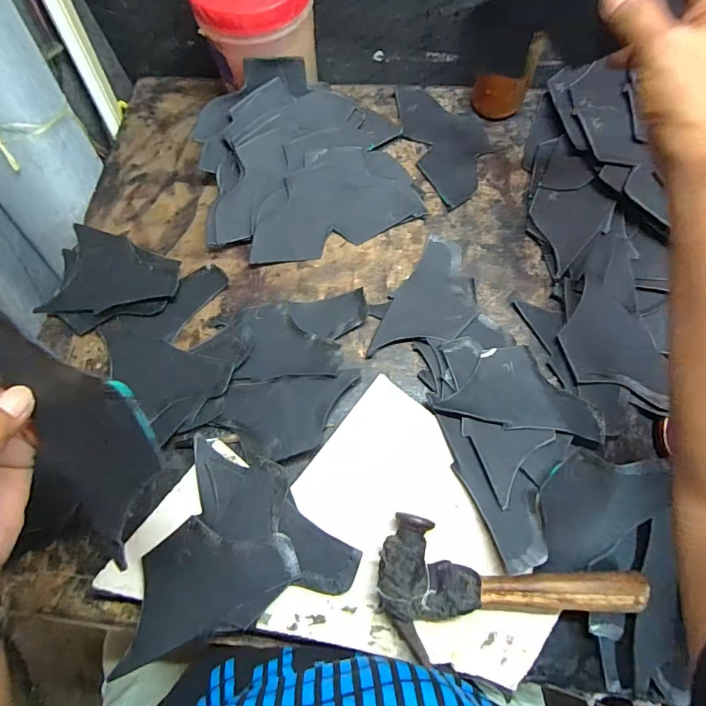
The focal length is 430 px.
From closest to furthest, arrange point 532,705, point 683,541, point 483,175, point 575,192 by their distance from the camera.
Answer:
1. point 683,541
2. point 532,705
3. point 575,192
4. point 483,175

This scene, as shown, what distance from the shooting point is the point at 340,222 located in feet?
1.539

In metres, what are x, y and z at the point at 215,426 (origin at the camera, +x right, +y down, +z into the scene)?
(-0.128, 0.068, 0.399)

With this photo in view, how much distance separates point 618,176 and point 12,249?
0.670 meters

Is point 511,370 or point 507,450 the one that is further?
point 511,370

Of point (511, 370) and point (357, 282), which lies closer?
point (511, 370)

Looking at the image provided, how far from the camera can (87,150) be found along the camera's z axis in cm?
49.4

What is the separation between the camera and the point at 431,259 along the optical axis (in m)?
0.450

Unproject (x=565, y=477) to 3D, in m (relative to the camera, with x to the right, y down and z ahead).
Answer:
(0.162, 0.095, 0.329)

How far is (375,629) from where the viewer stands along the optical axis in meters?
0.324

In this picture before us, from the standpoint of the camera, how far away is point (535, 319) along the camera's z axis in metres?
0.431

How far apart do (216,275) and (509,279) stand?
308 millimetres

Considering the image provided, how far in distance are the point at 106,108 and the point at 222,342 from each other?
1.169 feet

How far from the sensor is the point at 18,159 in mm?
441

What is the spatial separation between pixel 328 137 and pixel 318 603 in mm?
445

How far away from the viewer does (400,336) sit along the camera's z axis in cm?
42.0

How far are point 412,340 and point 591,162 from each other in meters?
0.266

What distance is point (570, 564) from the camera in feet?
1.064

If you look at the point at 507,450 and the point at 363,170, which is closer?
the point at 507,450

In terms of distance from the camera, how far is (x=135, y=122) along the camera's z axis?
54.7cm

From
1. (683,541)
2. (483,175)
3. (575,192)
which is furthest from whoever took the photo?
(483,175)

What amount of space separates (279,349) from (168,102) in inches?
15.27

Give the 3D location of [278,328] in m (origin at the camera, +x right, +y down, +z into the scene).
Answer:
(-0.074, -0.025, 0.425)
